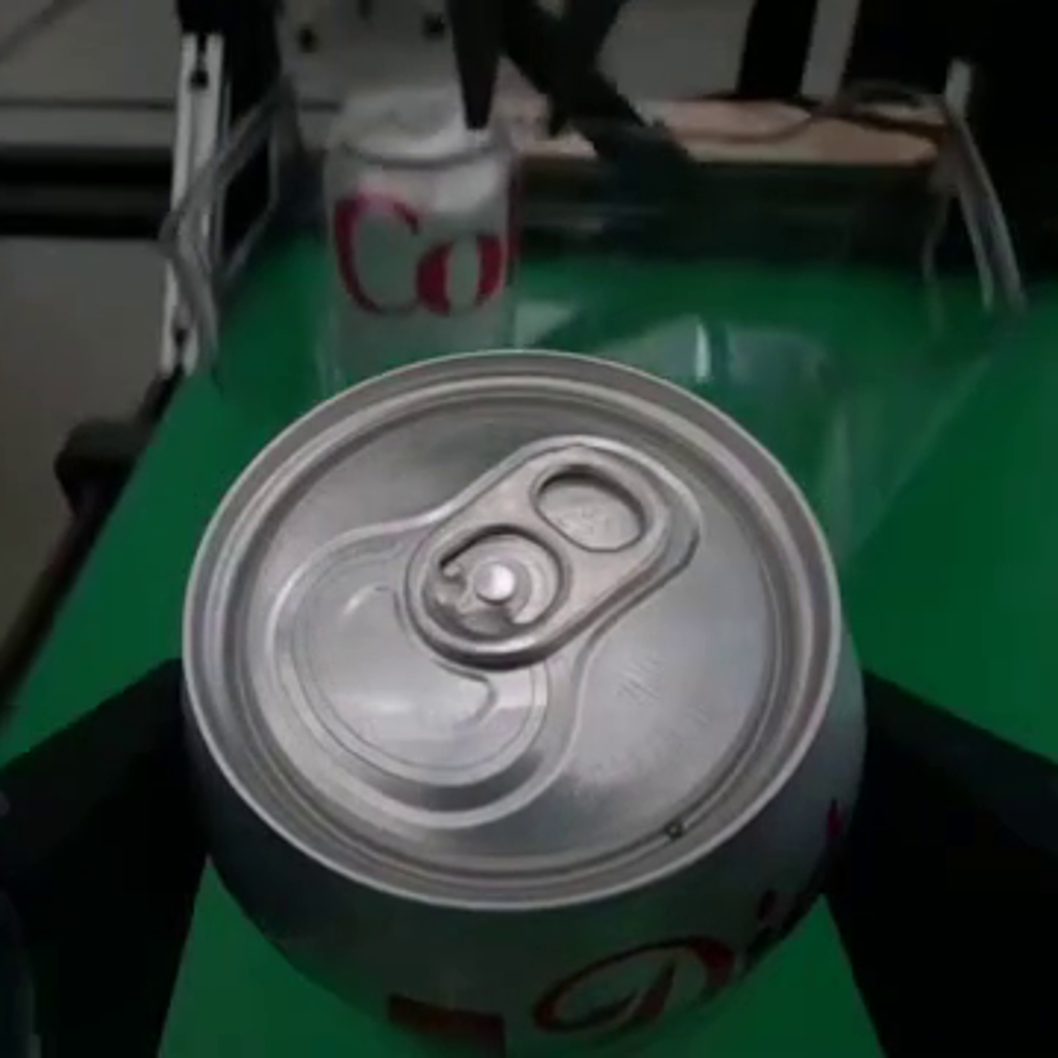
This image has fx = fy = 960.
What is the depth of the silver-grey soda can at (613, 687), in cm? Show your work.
Real span ≈ 5.2 cm
Edges: (191, 748), (852, 654)
Span in pixels = √((852 - 191)² + (748 - 654)²) = 668 px
Distance = focal length × real span / span in pixels = 960 × 5.2 / 668 = 7.5 cm
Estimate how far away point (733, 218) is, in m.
0.479
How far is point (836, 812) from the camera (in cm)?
8.0
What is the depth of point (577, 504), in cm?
8.4
